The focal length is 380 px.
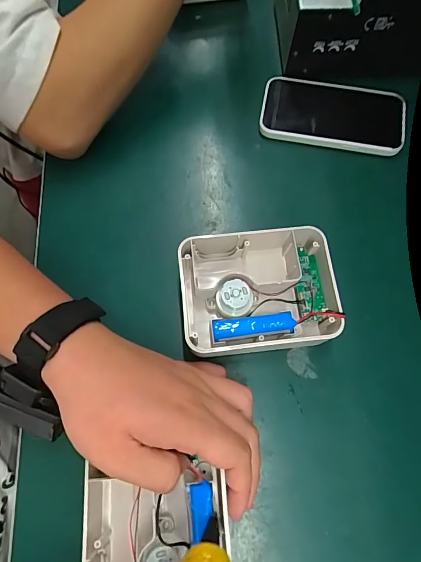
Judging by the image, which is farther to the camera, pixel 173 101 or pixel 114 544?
pixel 173 101

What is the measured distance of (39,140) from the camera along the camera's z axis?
35.3 cm

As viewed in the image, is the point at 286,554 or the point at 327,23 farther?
the point at 327,23

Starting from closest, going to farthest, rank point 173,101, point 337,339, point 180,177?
point 337,339 < point 180,177 < point 173,101

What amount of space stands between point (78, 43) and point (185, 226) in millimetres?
177

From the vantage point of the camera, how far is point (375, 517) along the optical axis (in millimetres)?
290

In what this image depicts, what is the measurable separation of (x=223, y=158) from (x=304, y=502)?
1.055ft

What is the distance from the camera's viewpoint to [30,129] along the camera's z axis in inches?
13.38

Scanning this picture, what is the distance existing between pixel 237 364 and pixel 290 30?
0.34 m

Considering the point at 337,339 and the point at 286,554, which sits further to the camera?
the point at 337,339

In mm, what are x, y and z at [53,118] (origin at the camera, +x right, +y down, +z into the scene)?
(-138, -142, 331)

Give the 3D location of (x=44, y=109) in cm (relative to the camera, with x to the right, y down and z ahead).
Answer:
(-14.2, -14.7, 32.3)

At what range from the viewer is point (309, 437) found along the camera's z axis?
0.31 meters

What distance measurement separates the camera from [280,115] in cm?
40.8

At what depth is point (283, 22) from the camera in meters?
0.39

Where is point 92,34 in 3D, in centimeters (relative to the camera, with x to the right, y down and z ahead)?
(-10.0, -20.8, 31.8)

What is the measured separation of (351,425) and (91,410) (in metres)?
0.21

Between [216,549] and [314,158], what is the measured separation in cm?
35.1

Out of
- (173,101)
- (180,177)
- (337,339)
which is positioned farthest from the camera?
(173,101)

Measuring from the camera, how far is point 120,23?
316 millimetres

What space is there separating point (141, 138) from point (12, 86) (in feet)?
0.44

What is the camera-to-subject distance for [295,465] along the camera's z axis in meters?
0.30

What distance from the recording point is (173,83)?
1.421 feet
